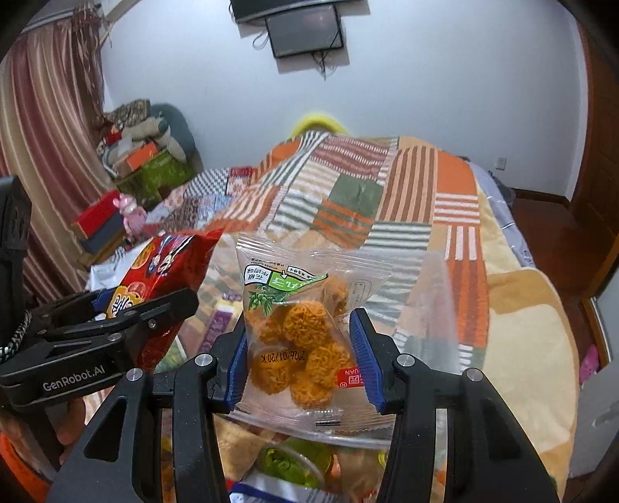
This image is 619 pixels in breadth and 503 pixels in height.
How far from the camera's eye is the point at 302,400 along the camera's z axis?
9.4cm

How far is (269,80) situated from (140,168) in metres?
0.945

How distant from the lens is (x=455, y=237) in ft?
1.219

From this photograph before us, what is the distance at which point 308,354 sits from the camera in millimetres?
101

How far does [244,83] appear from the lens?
116.7 cm

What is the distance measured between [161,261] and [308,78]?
55.15 inches

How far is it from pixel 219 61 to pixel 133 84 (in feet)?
2.694

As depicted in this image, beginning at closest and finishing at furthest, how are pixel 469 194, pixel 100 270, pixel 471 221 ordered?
pixel 471 221 < pixel 469 194 < pixel 100 270

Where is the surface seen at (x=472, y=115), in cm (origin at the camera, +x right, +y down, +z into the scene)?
(99.3, -82.9, 103.2)

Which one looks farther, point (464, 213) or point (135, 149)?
point (135, 149)

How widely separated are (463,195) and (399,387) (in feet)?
1.643

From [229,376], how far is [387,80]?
146.8cm

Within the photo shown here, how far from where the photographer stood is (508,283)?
0.215 meters

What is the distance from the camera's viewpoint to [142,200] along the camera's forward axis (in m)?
1.282

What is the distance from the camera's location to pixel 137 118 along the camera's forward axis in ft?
3.953

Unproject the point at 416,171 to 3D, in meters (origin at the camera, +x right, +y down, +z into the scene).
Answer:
(0.258, -0.192, 0.515)

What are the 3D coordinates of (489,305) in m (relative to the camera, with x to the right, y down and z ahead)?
(0.198, 0.058, 0.204)

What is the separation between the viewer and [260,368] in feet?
0.321

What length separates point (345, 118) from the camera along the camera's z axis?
4.123ft

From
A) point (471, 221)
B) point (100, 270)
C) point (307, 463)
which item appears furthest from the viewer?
point (100, 270)

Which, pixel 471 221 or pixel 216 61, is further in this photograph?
pixel 216 61

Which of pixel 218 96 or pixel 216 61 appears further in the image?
pixel 218 96

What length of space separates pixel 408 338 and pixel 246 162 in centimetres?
160.6
